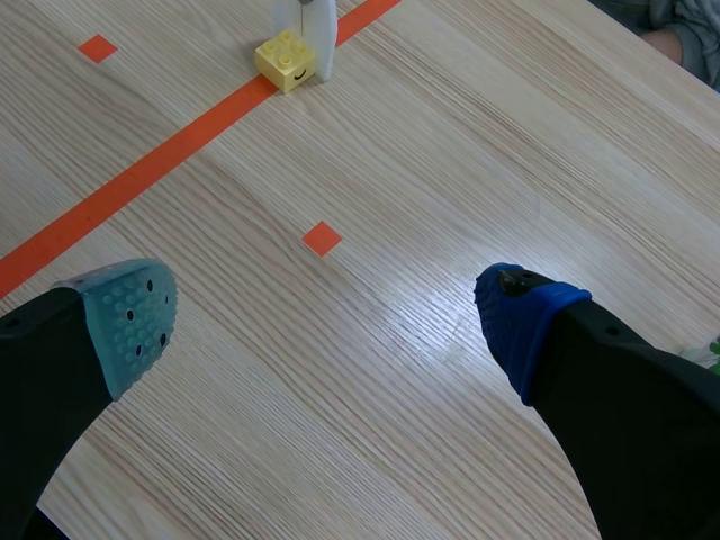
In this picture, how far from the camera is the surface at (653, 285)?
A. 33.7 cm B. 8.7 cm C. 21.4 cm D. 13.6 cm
A.
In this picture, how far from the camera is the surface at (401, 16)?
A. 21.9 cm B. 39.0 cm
B.
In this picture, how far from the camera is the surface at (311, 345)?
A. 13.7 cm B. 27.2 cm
B.
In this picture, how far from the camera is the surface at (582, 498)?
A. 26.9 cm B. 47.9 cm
A.
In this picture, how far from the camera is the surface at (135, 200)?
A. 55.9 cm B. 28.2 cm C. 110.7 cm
B.
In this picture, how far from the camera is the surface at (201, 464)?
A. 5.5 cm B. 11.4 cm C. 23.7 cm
C.
